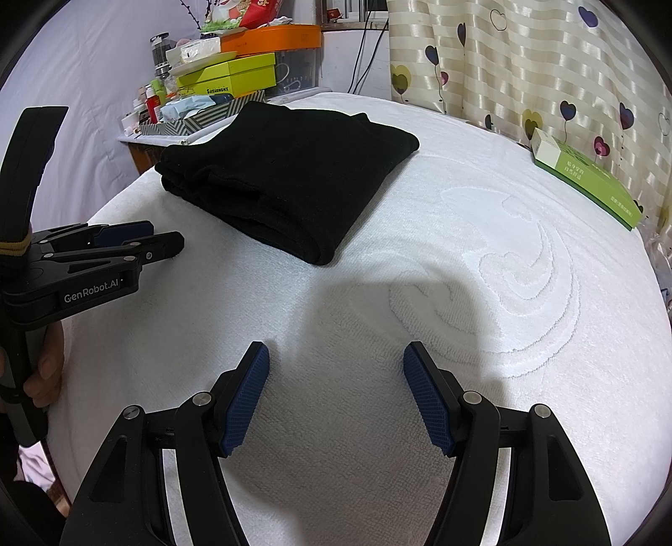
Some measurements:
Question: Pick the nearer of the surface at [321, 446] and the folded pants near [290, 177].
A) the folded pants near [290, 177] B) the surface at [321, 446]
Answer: B) the surface at [321, 446]

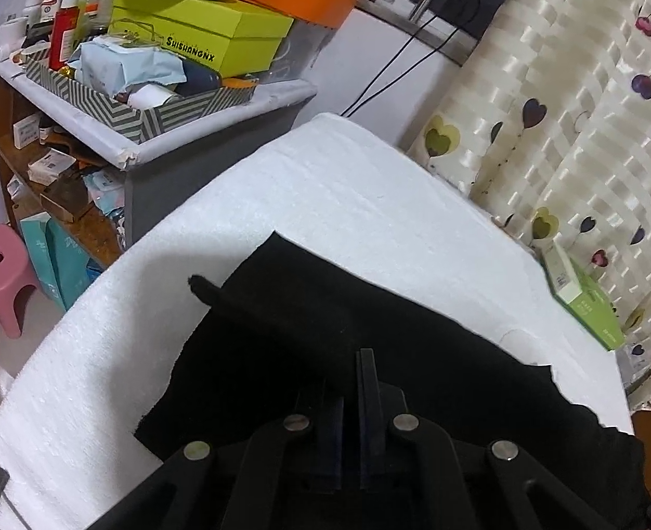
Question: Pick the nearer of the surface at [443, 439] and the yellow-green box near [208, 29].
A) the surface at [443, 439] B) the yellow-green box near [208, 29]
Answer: A) the surface at [443, 439]

